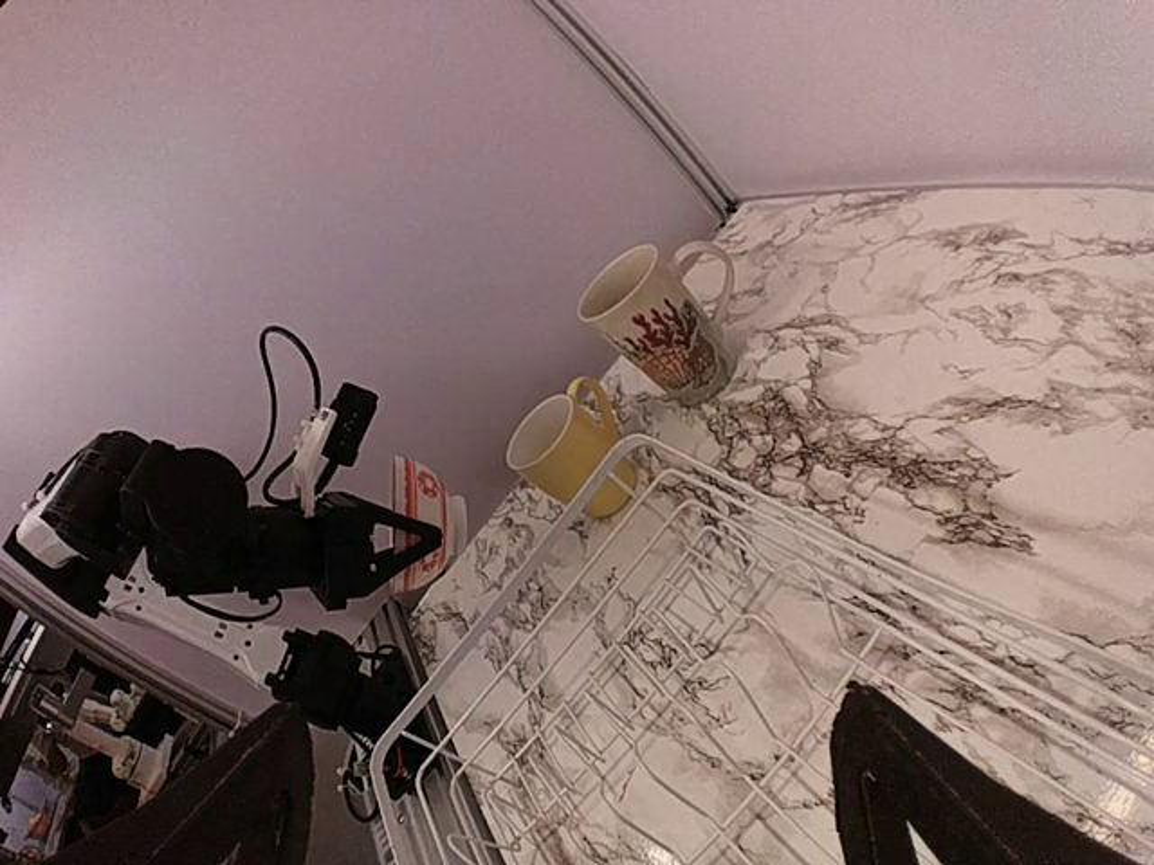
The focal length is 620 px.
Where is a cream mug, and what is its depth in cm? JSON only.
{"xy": [639, 305], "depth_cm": 50.6}
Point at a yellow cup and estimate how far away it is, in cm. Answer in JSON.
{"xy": [559, 446], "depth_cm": 51.5}
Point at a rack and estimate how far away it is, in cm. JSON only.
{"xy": [639, 698], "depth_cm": 41.3}
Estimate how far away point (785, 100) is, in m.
0.592
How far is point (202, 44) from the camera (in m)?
0.543
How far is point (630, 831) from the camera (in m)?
0.343
